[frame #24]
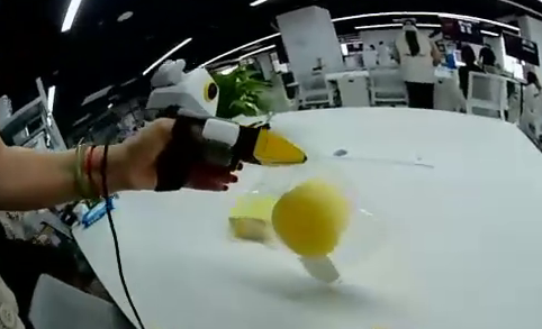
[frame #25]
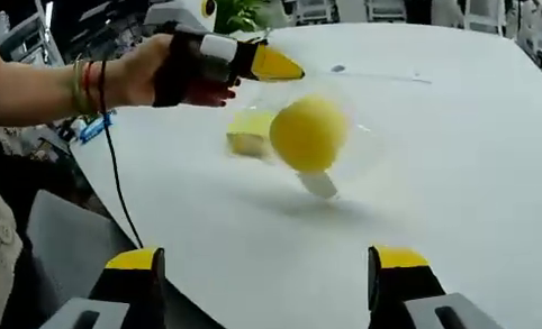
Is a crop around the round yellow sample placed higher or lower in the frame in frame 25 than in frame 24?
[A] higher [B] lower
A
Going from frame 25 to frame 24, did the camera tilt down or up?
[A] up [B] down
A
